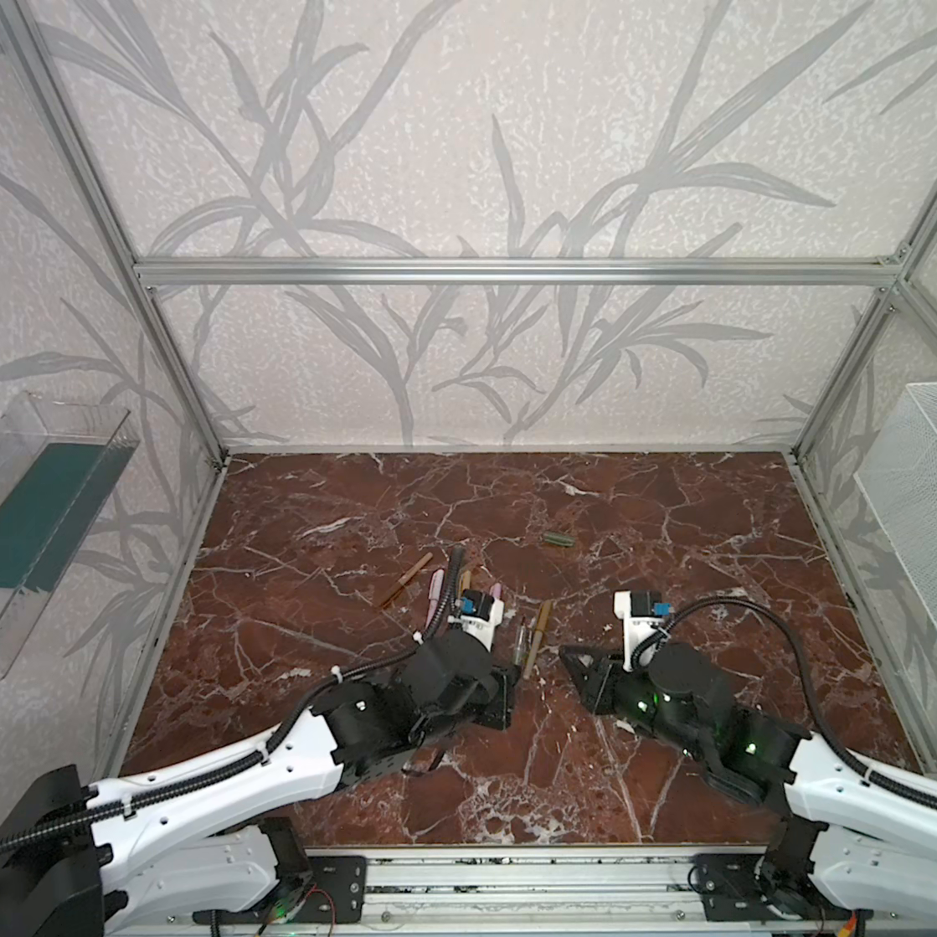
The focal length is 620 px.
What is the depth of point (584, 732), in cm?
88.2
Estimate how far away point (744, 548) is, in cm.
109.2
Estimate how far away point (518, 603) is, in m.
1.018
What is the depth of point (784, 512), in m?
1.147
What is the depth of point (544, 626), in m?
0.982
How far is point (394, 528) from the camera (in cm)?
111.9
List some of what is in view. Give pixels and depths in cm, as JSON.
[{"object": "brown pen", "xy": [424, 560], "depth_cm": 107.1}]
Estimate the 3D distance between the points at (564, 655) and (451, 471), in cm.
53.7
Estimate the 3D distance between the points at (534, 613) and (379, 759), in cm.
48.9
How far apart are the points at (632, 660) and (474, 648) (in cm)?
19.6
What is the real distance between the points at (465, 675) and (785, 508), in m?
0.844
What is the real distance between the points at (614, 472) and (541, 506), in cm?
17.4
